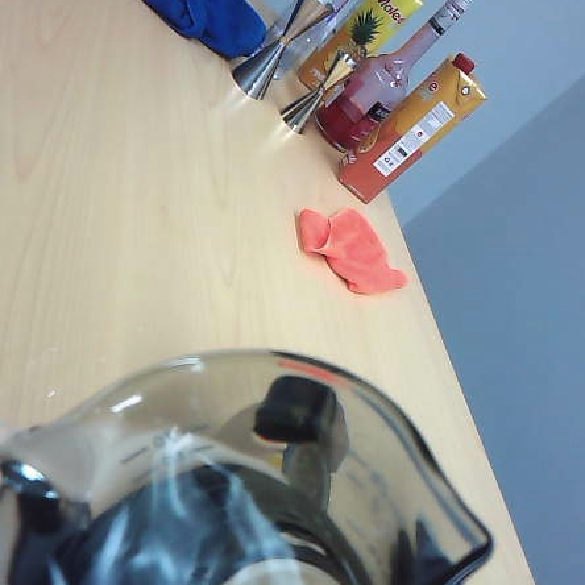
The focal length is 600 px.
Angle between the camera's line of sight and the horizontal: 30°
